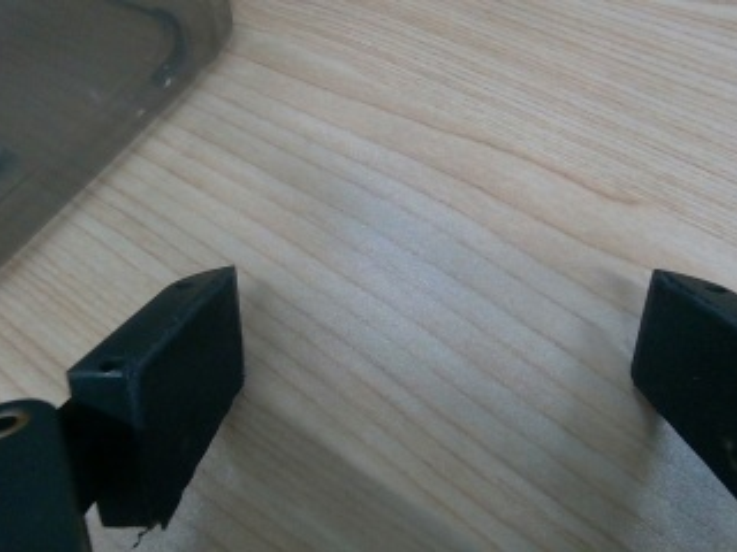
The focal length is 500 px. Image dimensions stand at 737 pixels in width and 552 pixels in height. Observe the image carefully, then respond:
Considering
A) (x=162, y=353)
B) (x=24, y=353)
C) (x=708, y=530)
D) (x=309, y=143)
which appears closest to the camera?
(x=162, y=353)

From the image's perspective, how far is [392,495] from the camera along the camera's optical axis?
9.1 centimetres

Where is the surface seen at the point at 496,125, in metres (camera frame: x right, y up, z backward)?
(0.034, 0.040, -0.131)

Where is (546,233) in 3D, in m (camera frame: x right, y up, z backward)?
(0.042, 0.010, -0.115)

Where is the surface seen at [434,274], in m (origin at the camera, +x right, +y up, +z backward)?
(0.015, 0.000, -0.111)

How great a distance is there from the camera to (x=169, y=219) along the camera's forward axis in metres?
0.121

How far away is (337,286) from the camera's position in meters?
0.111

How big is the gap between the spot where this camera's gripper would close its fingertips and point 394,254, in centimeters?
1.4

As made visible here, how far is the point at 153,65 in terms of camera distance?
146 millimetres

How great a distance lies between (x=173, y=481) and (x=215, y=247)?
6.0 cm

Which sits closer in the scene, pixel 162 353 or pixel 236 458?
pixel 162 353

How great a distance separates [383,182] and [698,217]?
0.249 ft

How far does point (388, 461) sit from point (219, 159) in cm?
8.4

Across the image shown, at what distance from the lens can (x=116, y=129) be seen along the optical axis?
13.5 centimetres

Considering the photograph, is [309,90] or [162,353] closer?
[162,353]

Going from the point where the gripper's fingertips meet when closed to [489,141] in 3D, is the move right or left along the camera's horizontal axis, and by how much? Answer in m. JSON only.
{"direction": "right", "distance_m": 0.018}

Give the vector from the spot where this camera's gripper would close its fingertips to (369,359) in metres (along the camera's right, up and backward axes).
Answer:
(-0.013, -0.011, 0.009)

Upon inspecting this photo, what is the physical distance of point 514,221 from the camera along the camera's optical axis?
117 mm

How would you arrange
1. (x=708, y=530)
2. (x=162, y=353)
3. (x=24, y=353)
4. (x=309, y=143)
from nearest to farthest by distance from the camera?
1. (x=162, y=353)
2. (x=708, y=530)
3. (x=24, y=353)
4. (x=309, y=143)

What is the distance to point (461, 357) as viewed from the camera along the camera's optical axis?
0.102 meters

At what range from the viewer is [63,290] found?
113mm

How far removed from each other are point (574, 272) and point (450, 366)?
3.6 centimetres

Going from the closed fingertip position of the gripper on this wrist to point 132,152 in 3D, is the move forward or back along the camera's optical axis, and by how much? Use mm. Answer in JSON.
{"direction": "forward", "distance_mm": 19}

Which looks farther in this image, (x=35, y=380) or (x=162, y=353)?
(x=35, y=380)

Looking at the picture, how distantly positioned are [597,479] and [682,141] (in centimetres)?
9.0

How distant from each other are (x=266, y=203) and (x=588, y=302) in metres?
0.078

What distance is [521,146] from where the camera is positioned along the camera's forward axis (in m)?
0.127
